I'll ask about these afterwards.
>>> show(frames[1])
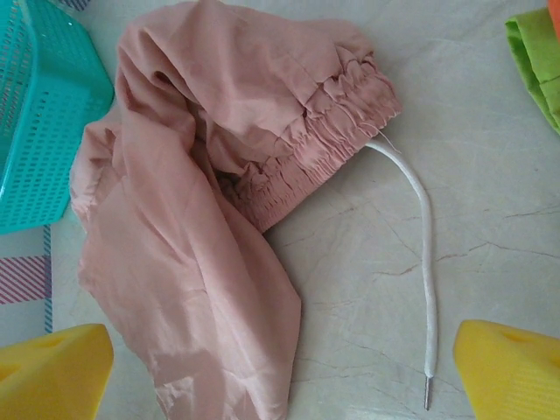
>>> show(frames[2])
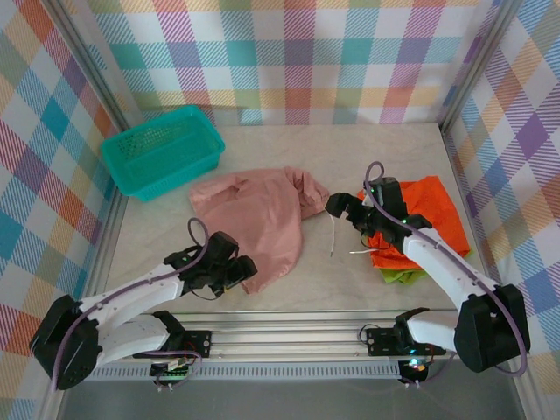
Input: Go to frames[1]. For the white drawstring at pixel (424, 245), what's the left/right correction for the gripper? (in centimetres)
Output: 8.6 centimetres to the right
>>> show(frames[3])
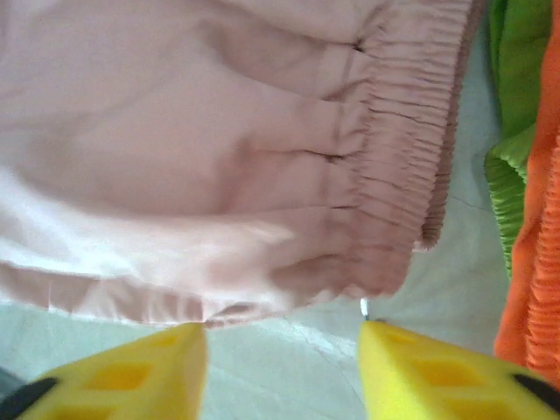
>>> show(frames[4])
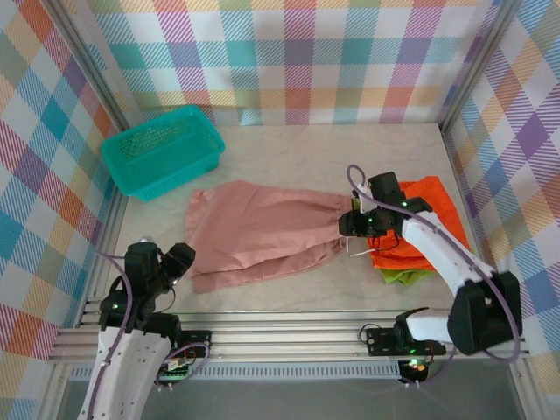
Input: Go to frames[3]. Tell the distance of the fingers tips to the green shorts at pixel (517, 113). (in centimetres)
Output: 13.4 centimetres
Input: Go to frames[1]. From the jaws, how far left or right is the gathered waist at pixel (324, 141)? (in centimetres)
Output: 2.5 centimetres to the right
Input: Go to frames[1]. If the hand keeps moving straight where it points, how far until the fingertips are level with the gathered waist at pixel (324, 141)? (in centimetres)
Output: 12.5 centimetres
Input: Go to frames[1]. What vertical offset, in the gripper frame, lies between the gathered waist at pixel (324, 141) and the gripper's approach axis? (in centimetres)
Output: 2.2 centimetres up
